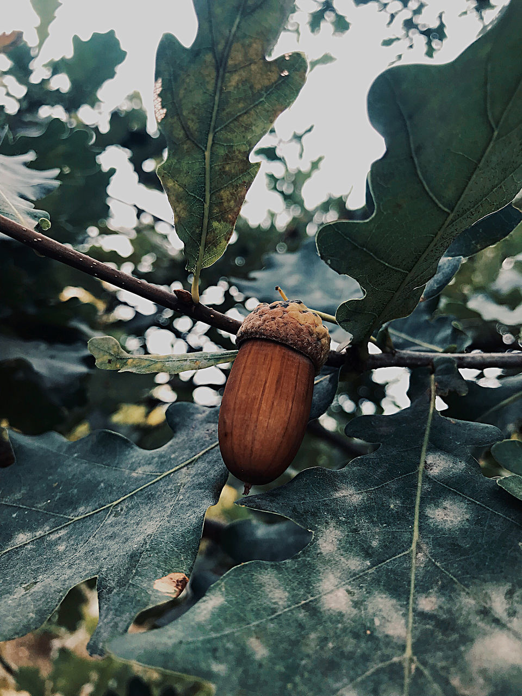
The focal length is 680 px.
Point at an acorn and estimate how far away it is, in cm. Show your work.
Position in the image: (271, 389)
Edge pixels: (244, 492), (294, 300)
Size in pixels = √((294 − 244)² + (492 − 300)²) = 198 px
Physical size ≈ 3.3 cm
Depth = focal length × physical size / size in pixels = 680 × 3.3 / 198 = 11.3 cm
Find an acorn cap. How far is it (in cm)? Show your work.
Position in the image: (289, 328)
Edge pixels: (248, 315), (329, 342)
Size in pixels = √((329 − 248)² + (342 − 315)²) = 85 px
Physical size ≈ 1.5 cm
Depth = focal length × physical size / size in pixels = 680 × 1.5 / 85 = 12.0 cm
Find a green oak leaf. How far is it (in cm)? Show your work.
Position in the image: (152, 362)
Edge pixels: (92, 354), (231, 361)
Size in pixels = √((231 − 92)² + (361 − 354)²) = 139 px
Physical size ≈ 2.2 cm
Depth = focal length × physical size / size in pixels = 680 × 2.2 / 139 = 10.8 cm
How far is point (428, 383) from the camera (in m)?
0.14
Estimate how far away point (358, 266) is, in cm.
10.6
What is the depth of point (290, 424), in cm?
10.9
